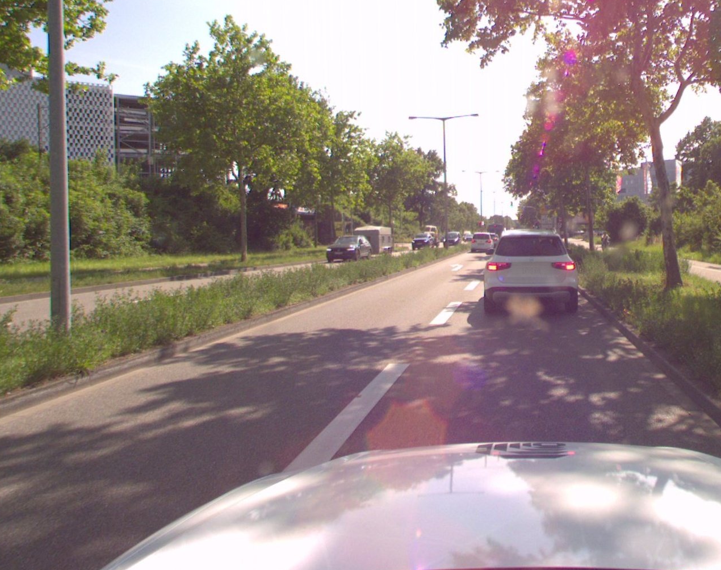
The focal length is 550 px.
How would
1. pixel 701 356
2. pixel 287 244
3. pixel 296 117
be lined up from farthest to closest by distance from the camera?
1. pixel 287 244
2. pixel 296 117
3. pixel 701 356

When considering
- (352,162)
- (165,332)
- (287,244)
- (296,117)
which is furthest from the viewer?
(287,244)

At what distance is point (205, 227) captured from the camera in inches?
1998

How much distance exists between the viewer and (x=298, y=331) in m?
9.46

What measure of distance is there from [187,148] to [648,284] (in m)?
21.9

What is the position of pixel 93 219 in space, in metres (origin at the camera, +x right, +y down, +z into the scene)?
(-15.00, -4.06, 38.13)

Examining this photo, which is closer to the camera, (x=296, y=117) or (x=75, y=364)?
(x=75, y=364)

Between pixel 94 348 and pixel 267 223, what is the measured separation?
49.9m

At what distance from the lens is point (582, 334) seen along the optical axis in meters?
7.90

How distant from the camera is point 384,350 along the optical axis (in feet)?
25.0

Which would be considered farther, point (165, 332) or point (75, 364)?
point (165, 332)

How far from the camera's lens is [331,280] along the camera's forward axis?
47.5ft

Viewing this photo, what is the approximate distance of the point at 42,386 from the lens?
6.31m

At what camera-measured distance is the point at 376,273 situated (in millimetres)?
18378

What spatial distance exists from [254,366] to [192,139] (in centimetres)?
2510

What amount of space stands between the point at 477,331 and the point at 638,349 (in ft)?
9.06

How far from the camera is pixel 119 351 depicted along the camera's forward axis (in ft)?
24.5

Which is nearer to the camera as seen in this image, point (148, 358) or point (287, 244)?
point (148, 358)

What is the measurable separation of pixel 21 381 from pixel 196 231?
141ft

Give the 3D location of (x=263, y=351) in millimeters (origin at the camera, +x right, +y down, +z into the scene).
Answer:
(-1155, 845, 8024)

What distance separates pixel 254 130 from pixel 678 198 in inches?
2030

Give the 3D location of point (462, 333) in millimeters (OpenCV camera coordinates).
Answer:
(1600, 749, 8442)

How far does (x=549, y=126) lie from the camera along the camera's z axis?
25.1 m
